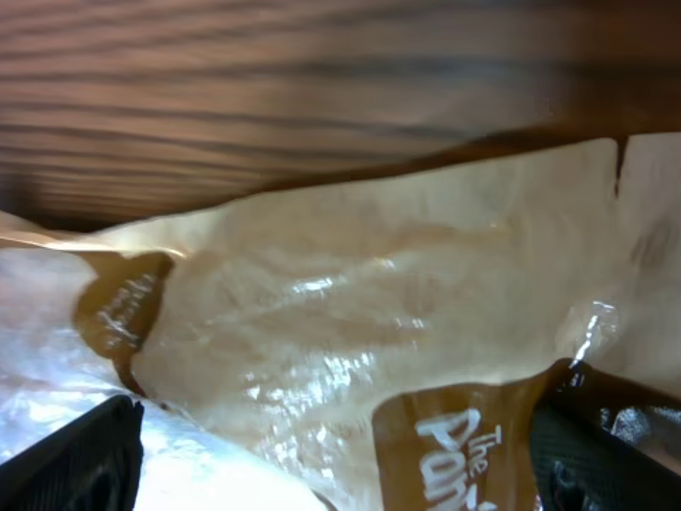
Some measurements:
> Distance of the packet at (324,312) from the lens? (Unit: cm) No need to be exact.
9 centimeters
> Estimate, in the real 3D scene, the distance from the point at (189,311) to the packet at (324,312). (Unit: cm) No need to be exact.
3 centimeters
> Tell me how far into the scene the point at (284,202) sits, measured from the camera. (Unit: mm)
94 millimeters
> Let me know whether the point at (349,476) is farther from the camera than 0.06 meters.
yes
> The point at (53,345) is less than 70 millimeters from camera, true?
no
